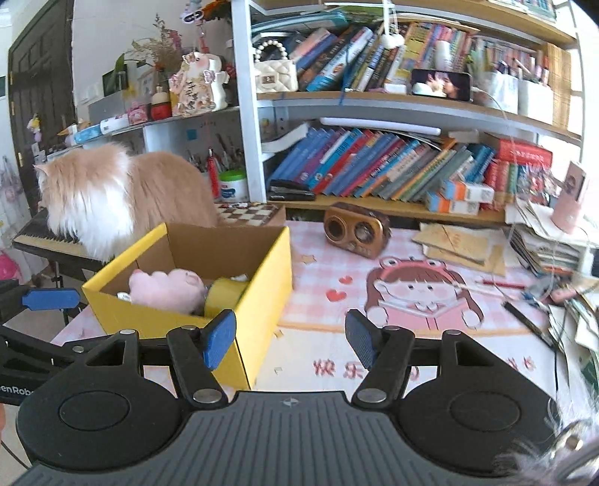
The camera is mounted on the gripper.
[INFO] the pig range from camera: 324 mm
[INFO] real distance the surface at (423, 214) to the surface at (433, 206): 34 mm
[INFO] the keyboard depth value: 743 mm
[INFO] the surface at (323, 155) / the wooden radio located at (355, 230) distance: 283 mm
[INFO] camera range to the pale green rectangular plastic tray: not found
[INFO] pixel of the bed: not in the image
